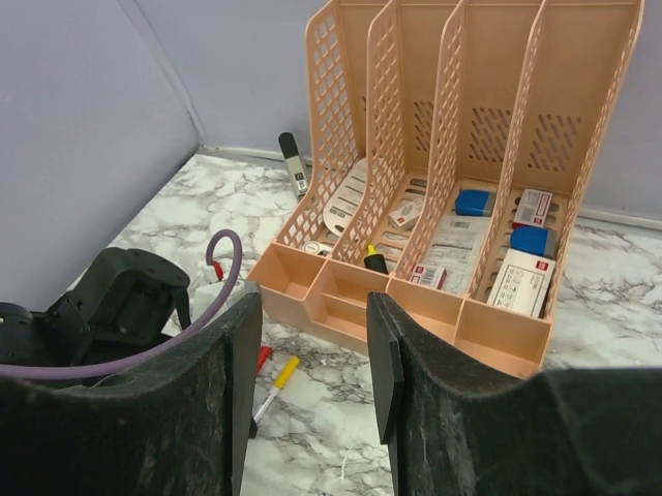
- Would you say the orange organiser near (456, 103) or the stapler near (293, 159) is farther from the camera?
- The stapler
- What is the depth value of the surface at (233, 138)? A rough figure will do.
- Around 0.82 m
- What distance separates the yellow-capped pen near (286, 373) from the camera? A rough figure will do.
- Around 0.49 m
